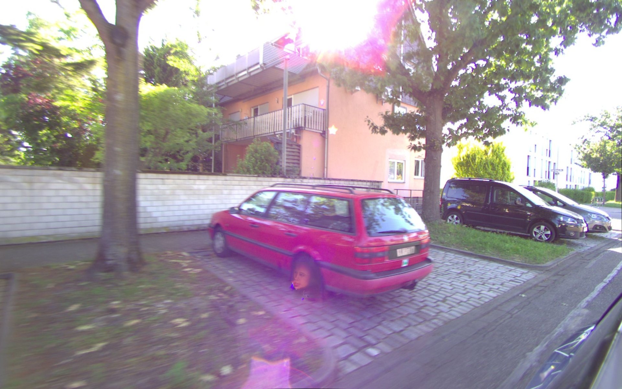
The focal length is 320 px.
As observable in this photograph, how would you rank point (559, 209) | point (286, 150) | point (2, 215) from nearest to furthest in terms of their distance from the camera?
point (2, 215)
point (559, 209)
point (286, 150)

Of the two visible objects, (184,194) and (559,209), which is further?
(559,209)

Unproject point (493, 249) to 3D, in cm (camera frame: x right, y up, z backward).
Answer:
(436, -132, -750)

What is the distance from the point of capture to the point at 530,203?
32.7 ft

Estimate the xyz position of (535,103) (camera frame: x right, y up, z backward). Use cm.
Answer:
(690, 252, -968)

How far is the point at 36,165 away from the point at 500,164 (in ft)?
78.0

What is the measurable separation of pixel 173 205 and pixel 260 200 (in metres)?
3.59

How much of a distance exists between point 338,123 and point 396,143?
4967mm

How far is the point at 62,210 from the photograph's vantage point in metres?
6.47

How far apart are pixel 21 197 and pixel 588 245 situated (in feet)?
45.2

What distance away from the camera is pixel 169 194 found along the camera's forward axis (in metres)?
7.82

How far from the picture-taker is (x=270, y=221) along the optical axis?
4.90 m

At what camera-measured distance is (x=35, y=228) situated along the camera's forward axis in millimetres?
6206

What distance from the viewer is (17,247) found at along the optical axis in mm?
5776

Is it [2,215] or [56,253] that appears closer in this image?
[56,253]

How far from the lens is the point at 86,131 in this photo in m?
16.0

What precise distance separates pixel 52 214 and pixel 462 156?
23190mm

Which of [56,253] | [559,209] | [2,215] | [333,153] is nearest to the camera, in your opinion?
[56,253]

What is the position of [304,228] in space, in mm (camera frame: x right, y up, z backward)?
(-40, -486, -4321)

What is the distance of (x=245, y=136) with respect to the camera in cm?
1819

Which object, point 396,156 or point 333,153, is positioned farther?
point 396,156

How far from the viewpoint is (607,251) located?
8.45 m

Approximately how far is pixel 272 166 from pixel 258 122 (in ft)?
14.9
